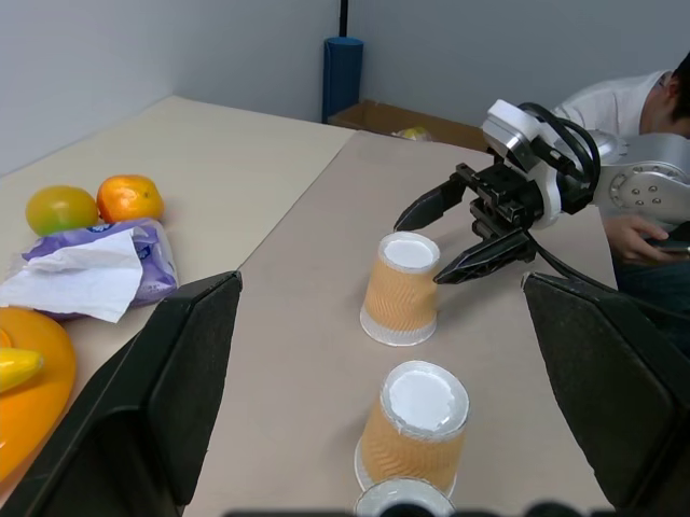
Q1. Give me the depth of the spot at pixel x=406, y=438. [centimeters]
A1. Roughly 23.4 centimeters.

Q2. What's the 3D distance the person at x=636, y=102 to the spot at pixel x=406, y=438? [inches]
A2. Roughly 39.0 inches.

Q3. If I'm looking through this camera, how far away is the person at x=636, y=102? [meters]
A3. Roughly 0.896 meters.

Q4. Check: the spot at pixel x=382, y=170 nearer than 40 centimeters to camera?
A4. No.

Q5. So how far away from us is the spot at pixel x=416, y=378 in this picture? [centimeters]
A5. Roughly 25.6 centimeters.

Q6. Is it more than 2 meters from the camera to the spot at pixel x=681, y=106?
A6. No.

